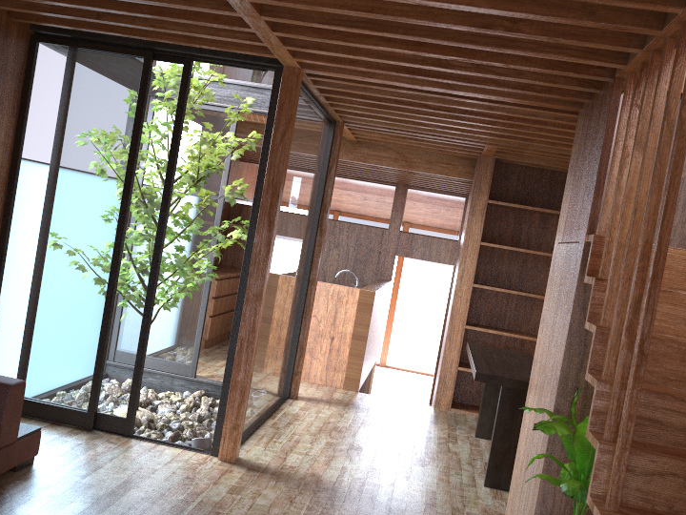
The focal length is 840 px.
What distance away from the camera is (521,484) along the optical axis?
14.4 feet

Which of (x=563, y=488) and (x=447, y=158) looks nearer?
(x=563, y=488)

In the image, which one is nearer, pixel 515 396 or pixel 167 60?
pixel 167 60

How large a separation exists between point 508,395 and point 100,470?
249 centimetres

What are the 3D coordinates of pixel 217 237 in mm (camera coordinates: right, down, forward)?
(-877, -136, 5878)

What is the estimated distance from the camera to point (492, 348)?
6.68m

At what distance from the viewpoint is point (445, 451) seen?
6059 mm

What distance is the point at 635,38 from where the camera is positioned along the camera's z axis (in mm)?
3252

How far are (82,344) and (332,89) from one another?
2192 millimetres

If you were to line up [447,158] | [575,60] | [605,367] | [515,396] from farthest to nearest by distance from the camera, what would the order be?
[447,158]
[515,396]
[575,60]
[605,367]

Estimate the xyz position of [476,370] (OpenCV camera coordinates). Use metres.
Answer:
(0.83, 0.70, 5.27)

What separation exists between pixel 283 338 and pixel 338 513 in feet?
7.07

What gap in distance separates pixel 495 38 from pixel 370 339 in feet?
15.8

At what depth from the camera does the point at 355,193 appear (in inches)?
404

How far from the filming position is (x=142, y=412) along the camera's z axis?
6019 millimetres

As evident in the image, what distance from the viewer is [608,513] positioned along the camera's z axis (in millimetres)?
2630

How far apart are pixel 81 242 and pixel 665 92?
3362 millimetres

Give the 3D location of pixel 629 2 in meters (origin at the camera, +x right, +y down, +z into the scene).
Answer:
(0.91, -0.81, 2.72)

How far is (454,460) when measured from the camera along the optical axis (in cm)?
586

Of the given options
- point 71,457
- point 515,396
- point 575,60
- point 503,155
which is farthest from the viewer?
point 503,155

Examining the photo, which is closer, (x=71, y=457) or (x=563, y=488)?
(x=563, y=488)

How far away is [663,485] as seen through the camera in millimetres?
2772

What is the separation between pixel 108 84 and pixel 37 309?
1.41m
